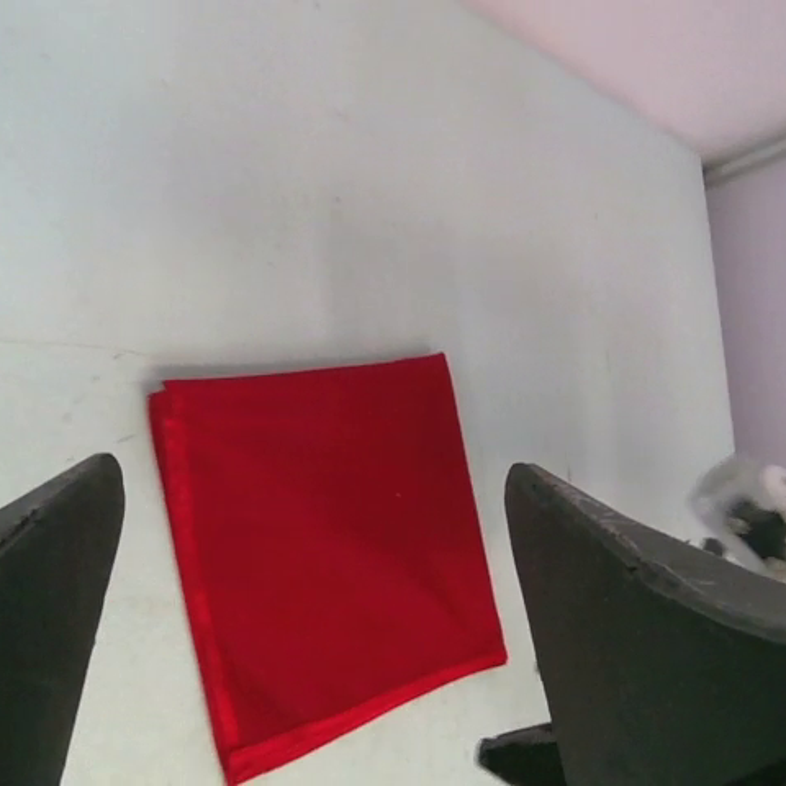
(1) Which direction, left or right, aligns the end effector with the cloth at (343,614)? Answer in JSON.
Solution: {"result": "right"}
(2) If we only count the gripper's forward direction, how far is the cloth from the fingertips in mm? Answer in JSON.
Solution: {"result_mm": 103}
